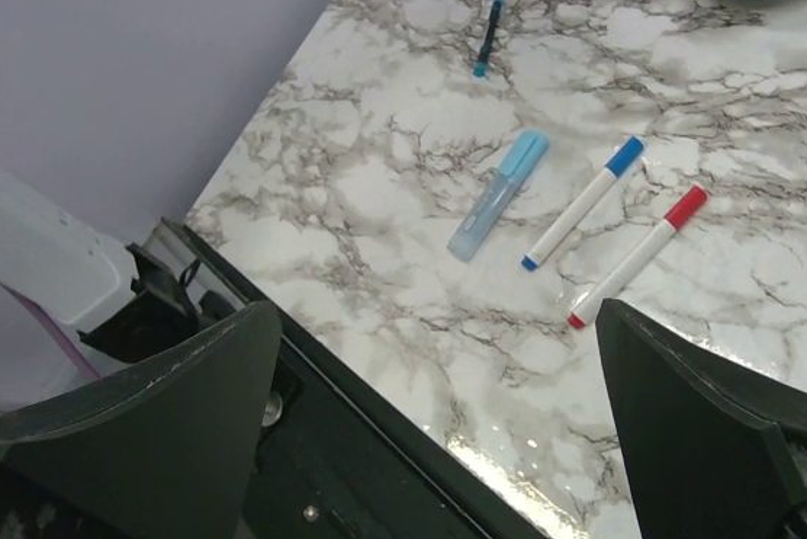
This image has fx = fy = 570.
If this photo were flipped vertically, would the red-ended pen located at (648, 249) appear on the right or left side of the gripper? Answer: Right
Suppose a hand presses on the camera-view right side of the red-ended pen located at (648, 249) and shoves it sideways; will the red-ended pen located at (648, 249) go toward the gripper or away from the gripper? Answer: Toward the gripper
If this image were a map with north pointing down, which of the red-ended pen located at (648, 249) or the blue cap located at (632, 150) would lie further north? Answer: The red-ended pen
